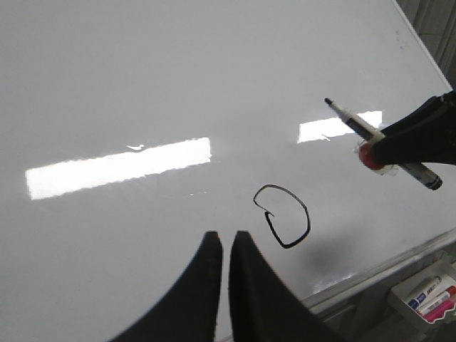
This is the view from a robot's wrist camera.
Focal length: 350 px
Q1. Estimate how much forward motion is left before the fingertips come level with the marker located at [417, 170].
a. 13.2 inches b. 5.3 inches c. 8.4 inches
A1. c

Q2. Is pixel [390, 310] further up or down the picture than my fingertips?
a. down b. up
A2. a

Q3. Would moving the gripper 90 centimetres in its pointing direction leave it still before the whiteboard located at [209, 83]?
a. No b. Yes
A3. a

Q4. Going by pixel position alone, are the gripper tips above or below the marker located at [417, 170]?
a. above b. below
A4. b

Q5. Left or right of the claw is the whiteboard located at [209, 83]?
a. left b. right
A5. a

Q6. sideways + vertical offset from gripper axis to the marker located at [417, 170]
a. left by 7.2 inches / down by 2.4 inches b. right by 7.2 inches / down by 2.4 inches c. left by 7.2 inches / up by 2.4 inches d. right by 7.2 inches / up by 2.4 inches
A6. b

